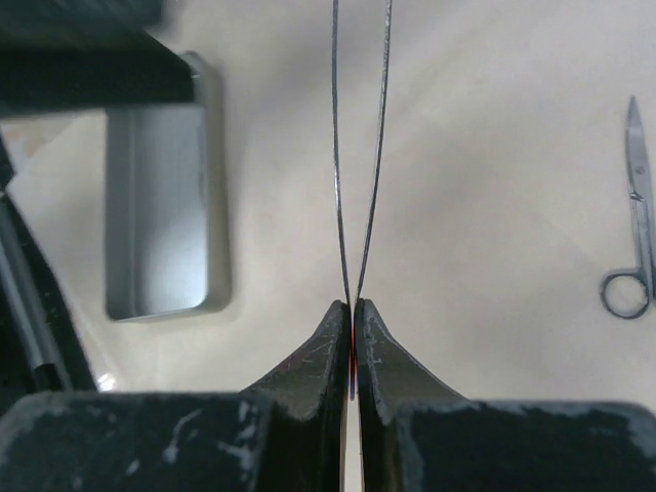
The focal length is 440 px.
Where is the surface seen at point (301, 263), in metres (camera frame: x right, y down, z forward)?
(-0.018, 0.013, 0.313)

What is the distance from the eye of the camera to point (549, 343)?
25.1 cm

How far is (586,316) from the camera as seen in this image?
247 millimetres

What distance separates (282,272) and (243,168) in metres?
0.087

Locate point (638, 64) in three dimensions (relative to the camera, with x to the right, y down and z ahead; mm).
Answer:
(196, -115, 262)

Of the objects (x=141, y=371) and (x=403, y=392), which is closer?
(x=403, y=392)

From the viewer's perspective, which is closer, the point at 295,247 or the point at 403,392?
the point at 403,392

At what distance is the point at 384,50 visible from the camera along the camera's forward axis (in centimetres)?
32.2

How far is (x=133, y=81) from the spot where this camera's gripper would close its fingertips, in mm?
108

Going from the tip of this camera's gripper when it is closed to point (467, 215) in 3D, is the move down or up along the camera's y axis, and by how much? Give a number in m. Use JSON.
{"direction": "up", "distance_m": 0.041}

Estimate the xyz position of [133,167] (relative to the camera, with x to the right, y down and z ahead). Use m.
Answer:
(-0.160, -0.065, 0.382)

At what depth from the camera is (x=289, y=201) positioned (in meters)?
0.325

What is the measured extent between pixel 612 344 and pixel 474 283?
85 millimetres

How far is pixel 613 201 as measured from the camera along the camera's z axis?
9.96 inches

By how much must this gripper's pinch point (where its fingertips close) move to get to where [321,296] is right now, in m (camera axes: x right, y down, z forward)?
(-0.013, 0.013, 0.155)

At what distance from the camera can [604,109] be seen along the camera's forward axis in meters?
0.264

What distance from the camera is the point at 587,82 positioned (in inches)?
10.65

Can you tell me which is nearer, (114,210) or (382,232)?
(382,232)

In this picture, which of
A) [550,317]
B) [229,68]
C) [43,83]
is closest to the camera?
[43,83]

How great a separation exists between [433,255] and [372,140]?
9.3 cm

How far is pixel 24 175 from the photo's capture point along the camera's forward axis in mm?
407

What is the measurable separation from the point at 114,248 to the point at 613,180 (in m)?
0.351

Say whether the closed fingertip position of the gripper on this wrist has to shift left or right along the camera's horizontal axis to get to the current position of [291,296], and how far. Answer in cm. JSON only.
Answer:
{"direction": "left", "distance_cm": 3.4}

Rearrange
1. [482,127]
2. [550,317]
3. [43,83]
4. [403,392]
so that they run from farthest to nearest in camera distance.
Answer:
[482,127]
[550,317]
[43,83]
[403,392]

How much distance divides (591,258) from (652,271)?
0.033 metres

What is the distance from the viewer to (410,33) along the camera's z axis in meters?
0.318

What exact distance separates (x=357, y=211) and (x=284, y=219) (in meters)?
0.054
